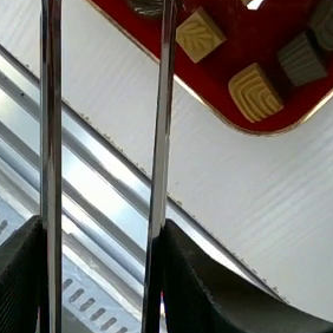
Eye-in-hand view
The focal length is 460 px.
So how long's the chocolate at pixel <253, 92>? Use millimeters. It's 27 millimeters long.
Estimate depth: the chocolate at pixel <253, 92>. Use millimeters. Maybe 232 millimeters.
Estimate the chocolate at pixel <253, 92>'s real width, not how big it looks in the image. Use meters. 0.019 meters
